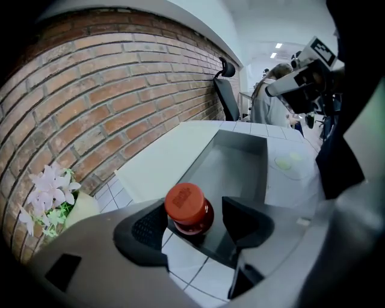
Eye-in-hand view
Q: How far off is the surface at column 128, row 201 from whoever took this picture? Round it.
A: 18 cm.
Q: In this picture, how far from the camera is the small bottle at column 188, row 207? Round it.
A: 7 cm.
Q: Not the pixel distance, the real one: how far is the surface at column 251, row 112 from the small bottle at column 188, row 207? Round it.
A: 99 cm.
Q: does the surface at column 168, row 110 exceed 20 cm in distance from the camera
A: Yes.
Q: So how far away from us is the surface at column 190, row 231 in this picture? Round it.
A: 8 cm.
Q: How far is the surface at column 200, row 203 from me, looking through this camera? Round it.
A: 7 cm.
